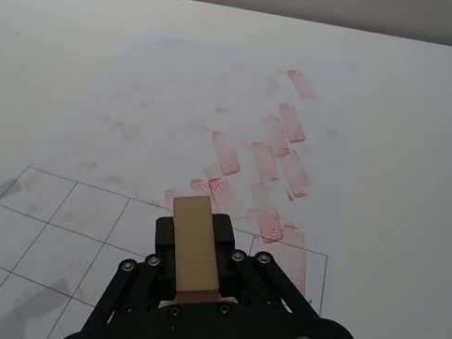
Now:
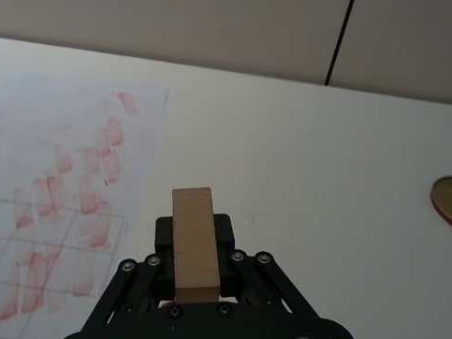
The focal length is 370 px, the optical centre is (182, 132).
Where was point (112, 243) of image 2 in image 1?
[314, 296]
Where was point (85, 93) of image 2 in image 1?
[244, 67]
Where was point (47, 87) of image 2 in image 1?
[196, 57]
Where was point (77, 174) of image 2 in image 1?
[248, 179]
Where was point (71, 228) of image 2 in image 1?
hidden
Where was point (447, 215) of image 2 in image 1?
out of view
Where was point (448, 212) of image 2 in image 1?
out of view
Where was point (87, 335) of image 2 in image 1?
on the gripper
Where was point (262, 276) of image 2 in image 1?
on the gripper
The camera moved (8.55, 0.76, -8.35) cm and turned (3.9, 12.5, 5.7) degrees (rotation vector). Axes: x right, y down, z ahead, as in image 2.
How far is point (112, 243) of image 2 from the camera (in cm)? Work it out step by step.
Match in image 1: (314, 296)
Lens distortion: small
Corrected for the turn = (314, 296) rotated by (-3.9, -12.5, -5.7) degrees = (247, 307)
Shift in x = 247 - 112 = 135 px
Pixels from centre = 247 - 182 = 65 px
Depth = (focal length · move right - pixels from centre · move ahead) / shift = (370 · 8.55 - 65 · (-8.35)) / 135 = (3163.5 - (-542.75)) / 135 = 3706.25 / 135 = 27.5 cm
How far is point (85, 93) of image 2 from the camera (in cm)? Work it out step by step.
Match in image 1: (244, 67)
Lens distortion: small
Corrected for the turn = (244, 67) rotated by (-3.9, -12.5, -5.7) degrees = (157, 92)
Shift in x = 157 - 85 = 72 px
Pixels from centre = 157 - 182 = -25 px
Depth = (focal length · move right - pixels from centre · move ahead) / shift = (370 · 8.55 - (-25) · (-8.35)) / 72 = (3163.5 - 208.75) / 72 = 2954.75 / 72 = 41.0 cm
